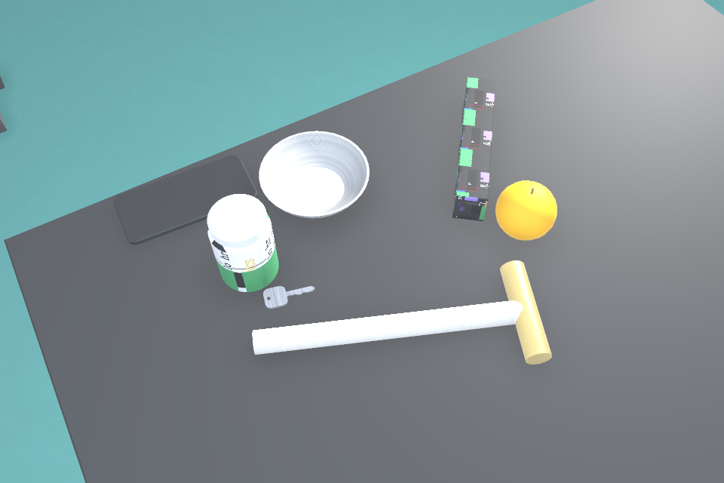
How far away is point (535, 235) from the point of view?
30.04 inches

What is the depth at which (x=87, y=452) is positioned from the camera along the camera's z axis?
2.162ft

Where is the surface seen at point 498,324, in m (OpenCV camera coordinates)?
(0.142, 0.087, 0.719)

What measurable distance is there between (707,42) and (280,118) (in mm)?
1358

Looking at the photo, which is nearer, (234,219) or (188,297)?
(234,219)

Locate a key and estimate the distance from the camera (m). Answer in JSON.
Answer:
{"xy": [281, 296], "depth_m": 0.751}

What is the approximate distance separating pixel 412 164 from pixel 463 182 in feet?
0.30

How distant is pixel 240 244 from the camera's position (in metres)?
0.68

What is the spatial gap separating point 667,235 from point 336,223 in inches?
15.11

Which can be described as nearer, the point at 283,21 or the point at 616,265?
the point at 616,265

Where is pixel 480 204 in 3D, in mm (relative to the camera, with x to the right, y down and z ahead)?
(135, -42, 784)

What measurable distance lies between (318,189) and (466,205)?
0.585 ft

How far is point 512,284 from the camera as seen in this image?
2.410 ft

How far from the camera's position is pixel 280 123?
2104mm

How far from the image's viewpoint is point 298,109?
2138mm

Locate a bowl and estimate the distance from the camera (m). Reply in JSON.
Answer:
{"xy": [314, 174], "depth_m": 0.845}

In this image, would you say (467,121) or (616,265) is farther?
(467,121)

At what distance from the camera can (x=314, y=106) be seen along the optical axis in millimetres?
2145

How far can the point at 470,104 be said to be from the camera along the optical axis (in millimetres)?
858
